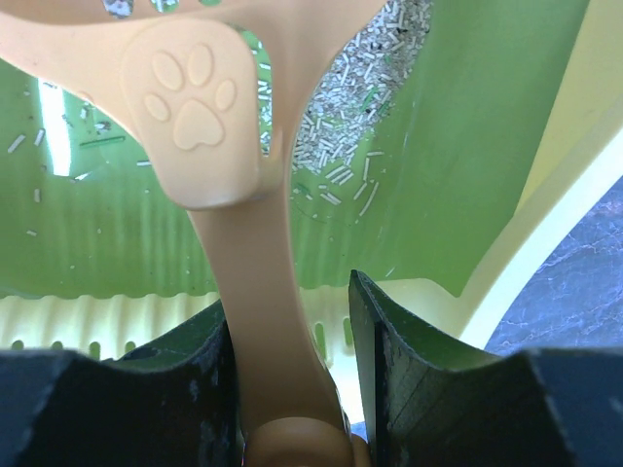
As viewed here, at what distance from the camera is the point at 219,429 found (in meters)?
0.078

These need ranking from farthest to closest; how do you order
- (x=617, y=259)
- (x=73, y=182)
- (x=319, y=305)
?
(x=617, y=259) → (x=73, y=182) → (x=319, y=305)

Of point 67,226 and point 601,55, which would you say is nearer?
point 601,55

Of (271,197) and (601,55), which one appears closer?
(271,197)

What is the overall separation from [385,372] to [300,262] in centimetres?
15.4

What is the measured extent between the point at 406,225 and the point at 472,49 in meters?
0.094

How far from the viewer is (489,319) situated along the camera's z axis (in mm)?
142

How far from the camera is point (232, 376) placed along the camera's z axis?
0.093 metres

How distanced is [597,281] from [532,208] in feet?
0.838

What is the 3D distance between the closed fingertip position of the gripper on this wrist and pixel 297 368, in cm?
5.6

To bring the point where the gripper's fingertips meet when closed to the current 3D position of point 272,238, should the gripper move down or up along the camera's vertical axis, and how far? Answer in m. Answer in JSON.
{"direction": "up", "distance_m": 0.017}

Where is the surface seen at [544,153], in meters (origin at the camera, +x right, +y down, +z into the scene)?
(0.086, -0.030, 0.138)

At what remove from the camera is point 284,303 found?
0.090 metres

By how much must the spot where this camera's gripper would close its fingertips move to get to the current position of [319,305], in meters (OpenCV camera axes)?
(0.006, 0.011, 0.006)

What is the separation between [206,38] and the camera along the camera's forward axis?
6.3 cm

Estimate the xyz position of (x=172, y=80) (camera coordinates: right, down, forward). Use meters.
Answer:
(-0.023, -0.026, 0.065)

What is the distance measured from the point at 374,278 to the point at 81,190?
175 mm

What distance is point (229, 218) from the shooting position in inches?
3.19

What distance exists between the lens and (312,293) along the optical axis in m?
0.158

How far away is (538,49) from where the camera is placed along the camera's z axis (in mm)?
141

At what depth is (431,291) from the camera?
0.514ft

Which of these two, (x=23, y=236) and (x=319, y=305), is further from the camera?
(x=23, y=236)

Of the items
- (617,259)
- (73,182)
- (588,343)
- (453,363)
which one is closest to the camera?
(453,363)

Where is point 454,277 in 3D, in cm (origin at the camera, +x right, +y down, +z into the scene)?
(5.7, 1.7, 15.0)

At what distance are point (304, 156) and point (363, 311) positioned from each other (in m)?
0.117

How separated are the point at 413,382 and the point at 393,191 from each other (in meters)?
0.172

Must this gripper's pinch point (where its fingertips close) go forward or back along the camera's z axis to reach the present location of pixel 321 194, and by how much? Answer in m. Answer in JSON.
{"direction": "forward", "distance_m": 0.066}
